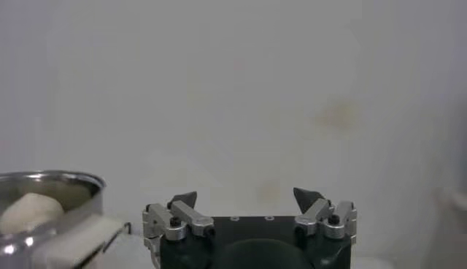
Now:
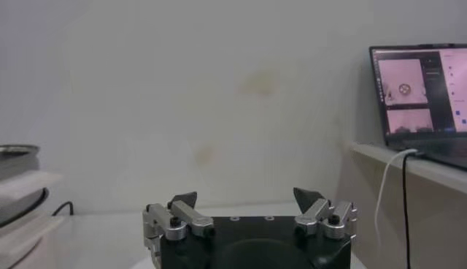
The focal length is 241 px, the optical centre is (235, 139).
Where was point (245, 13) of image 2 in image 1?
[326, 35]
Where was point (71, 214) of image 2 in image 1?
[129, 233]
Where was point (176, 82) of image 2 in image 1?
[242, 109]
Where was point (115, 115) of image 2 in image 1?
[178, 140]
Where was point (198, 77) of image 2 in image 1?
[266, 105]
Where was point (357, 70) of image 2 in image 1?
out of view
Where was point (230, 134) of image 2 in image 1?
[297, 170]
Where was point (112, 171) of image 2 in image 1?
[170, 196]
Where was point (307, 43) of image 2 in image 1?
[402, 69]
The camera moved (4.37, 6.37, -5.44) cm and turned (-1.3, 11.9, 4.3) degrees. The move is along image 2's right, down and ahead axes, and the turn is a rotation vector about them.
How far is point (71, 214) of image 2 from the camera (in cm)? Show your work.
Same point in image 1: (129, 233)
Lens distortion: small
Corrected for the turn = (129, 233) rotated by (1.3, -11.9, -4.3) degrees = (72, 248)
Shift in y = 248 - 214 = 34 px
Pixels from centre = 248 - 139 = 109 px
Depth = (focal length * move down - pixels from centre * move ahead) / shift = (241 * 6.37 - 109 * (-5.44)) / 34 = (1535.17 - (-592.96)) / 34 = 2128.13 / 34 = 62.6 cm
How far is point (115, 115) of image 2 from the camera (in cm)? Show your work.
Same point in image 1: (178, 140)
Lens distortion: small
Corrected for the turn = (178, 140) rotated by (1.3, -11.9, -4.3) degrees = (122, 141)
Shift in y = 141 - 115 = 26 px
Pixels from centre = 141 - 139 = 2 px
Depth = (focal length * move down - pixels from centre * move ahead) / shift = (241 * 6.37 - 2 * (-5.44)) / 26 = (1535.17 - (-10.88)) / 26 = 1546.05 / 26 = 59.5 cm
